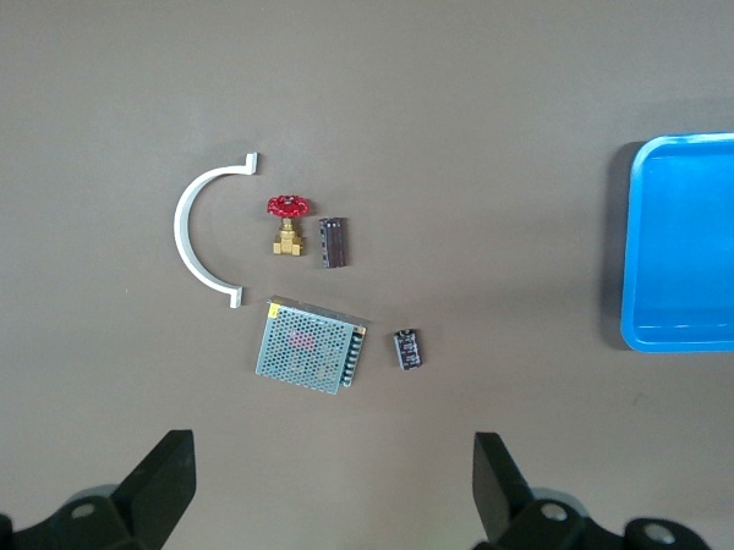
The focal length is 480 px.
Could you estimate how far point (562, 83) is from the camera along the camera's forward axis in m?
0.57

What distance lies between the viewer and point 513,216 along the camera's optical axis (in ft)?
1.97

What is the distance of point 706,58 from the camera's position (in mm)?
555

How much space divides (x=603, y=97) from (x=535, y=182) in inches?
4.95

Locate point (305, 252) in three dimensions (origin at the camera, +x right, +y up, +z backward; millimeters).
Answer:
(-81, 29, -621)

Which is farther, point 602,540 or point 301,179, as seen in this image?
point 301,179

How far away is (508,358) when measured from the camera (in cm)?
63.4

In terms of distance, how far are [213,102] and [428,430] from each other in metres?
0.52

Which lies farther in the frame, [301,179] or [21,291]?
[21,291]

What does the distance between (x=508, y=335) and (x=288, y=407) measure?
318 mm

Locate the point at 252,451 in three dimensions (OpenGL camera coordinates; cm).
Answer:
(-16.5, -25.5, -67.7)

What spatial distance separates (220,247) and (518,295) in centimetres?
39.5

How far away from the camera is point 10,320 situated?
65.6 centimetres

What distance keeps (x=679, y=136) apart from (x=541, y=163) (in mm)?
151

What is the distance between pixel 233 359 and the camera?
653 mm

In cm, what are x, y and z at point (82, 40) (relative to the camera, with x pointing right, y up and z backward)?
(-35.3, 29.1, -58.2)

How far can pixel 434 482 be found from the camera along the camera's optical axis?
67.3 cm

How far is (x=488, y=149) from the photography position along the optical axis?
1.921 ft

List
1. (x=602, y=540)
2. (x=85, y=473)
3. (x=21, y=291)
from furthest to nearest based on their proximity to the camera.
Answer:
(x=85, y=473) → (x=21, y=291) → (x=602, y=540)

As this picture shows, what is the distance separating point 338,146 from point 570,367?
1.383 ft

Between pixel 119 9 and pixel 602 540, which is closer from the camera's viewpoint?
pixel 602 540

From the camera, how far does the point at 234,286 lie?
2.055ft

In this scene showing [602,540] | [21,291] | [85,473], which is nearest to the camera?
[602,540]
